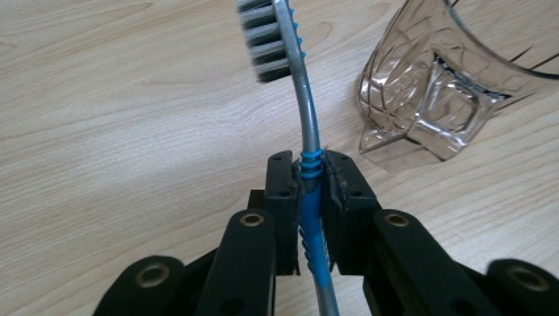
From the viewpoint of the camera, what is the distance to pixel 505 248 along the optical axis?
185 mm

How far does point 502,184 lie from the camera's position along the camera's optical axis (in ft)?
0.638

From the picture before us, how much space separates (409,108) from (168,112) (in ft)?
0.474

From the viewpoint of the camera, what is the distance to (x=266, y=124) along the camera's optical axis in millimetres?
191

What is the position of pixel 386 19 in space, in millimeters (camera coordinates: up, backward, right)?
(107, -218, 82)

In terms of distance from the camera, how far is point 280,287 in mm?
169

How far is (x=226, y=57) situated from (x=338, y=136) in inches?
3.75

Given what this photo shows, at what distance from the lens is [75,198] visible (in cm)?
17.1

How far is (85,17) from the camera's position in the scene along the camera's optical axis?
197 millimetres

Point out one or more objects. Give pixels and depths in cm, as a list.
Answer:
- mug (437, 99): 11.0 cm
- toothbrush (310, 198): 9.9 cm

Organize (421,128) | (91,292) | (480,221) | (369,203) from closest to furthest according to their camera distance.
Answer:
(369,203), (421,128), (91,292), (480,221)

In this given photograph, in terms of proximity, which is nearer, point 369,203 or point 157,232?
point 369,203

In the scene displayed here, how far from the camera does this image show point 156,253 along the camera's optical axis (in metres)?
0.168

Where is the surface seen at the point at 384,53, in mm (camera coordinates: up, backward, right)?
(55, -150, 55)

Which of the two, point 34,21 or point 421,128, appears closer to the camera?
point 421,128

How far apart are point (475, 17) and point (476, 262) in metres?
0.150

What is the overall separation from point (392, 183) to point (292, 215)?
130mm

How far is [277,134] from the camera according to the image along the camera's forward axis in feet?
0.623
